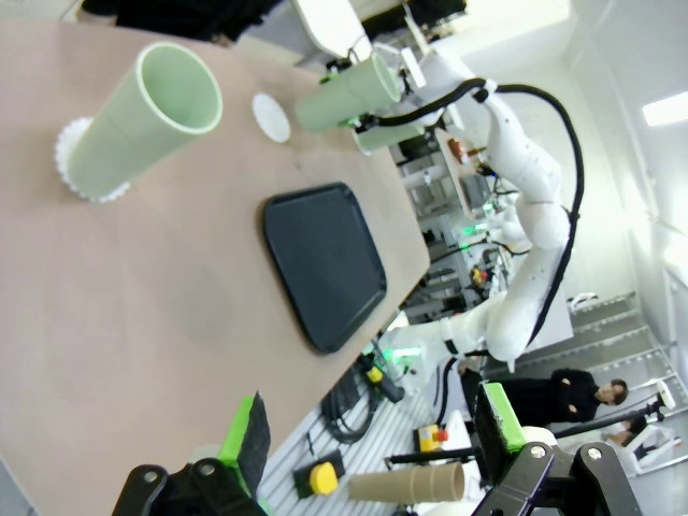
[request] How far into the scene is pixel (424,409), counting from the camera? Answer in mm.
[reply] 1222 mm
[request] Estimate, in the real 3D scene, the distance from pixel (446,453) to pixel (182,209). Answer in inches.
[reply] 27.4 in
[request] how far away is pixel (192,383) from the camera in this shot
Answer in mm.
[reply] 387 mm
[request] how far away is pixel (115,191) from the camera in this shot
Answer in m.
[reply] 0.347 m
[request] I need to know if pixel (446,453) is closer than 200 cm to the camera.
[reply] Yes
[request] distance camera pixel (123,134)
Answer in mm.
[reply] 263 mm
